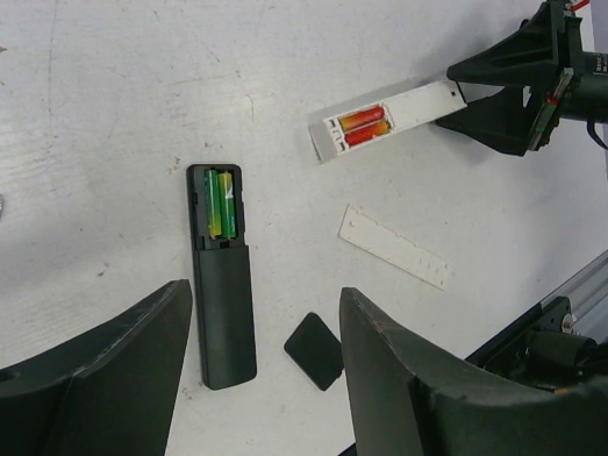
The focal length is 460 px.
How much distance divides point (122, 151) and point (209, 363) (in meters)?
0.145

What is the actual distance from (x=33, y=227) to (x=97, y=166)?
4.9 cm

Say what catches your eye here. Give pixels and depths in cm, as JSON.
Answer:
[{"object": "white stick", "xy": [386, 115], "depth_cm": 37.3}]

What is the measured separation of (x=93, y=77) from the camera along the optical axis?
260 mm

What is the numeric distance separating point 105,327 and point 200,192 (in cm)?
19.6

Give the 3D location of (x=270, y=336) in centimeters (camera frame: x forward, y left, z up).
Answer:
(33.6, 2.5, -8.1)

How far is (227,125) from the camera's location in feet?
1.025

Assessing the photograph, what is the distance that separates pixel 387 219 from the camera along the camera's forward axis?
0.409 meters

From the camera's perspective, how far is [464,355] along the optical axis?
481 millimetres

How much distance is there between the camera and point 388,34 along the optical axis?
15.97 inches

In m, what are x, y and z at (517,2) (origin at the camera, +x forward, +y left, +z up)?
(0.528, -0.239, 0.252)

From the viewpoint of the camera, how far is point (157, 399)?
111 mm

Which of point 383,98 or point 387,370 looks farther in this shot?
point 383,98

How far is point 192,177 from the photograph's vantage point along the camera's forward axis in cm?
28.9

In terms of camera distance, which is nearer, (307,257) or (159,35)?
(159,35)

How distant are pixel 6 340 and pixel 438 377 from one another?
24.3 cm

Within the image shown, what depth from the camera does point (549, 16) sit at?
0.401 meters
